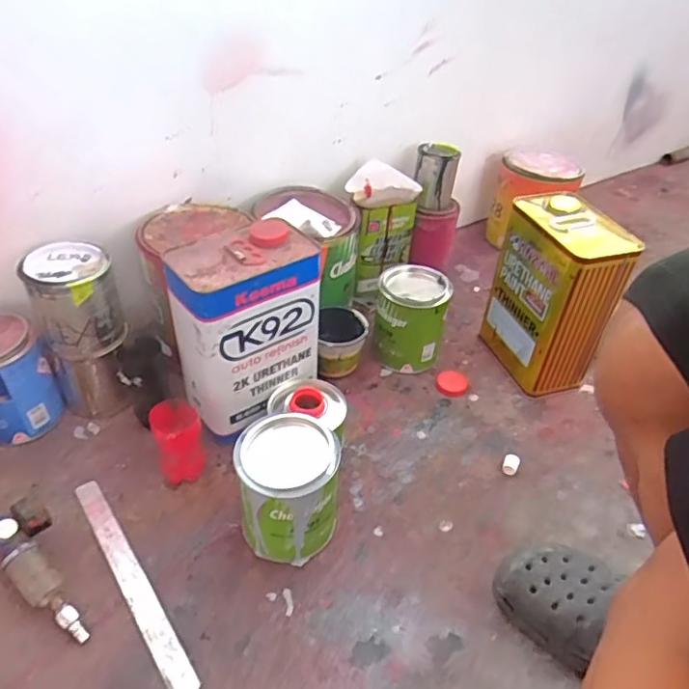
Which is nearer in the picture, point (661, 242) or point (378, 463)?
point (378, 463)

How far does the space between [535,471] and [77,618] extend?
1.831 ft

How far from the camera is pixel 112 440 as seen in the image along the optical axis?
757 millimetres

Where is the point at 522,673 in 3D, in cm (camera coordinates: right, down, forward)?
(17.4, 32.1, 55.2)

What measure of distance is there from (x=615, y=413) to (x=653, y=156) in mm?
1867

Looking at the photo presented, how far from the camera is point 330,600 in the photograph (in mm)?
601

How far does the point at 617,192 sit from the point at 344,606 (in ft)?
4.239

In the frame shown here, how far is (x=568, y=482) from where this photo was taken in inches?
28.76

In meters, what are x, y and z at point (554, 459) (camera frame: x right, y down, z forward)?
(0.282, 0.155, 0.758)

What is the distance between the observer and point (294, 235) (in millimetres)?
703

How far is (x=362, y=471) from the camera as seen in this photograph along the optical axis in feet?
2.393

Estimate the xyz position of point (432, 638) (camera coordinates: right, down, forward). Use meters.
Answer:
(0.090, 0.301, 0.578)

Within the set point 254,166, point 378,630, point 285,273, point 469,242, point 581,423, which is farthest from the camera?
point 469,242

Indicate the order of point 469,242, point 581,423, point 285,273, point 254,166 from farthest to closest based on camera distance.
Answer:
1. point 469,242
2. point 254,166
3. point 581,423
4. point 285,273

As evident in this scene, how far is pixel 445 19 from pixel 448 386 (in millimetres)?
543

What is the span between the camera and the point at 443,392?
84.6 cm

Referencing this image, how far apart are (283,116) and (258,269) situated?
0.388 meters

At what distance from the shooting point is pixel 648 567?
295 mm

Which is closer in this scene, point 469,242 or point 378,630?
point 378,630

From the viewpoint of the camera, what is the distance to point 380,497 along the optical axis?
70.3cm

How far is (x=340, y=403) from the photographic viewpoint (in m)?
0.754

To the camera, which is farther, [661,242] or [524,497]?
[661,242]

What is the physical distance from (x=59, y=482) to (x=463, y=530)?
0.500 meters
